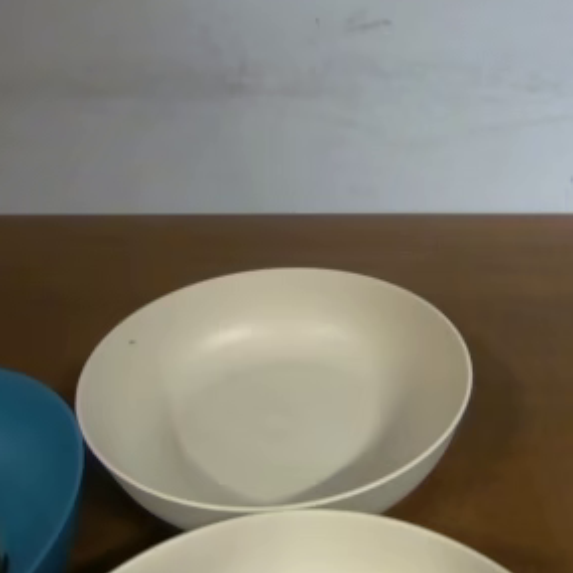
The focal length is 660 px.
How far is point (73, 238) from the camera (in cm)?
61.5
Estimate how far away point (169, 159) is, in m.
0.62
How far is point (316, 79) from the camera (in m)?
0.57
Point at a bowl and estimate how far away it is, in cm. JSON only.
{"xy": [278, 383], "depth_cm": 40.0}
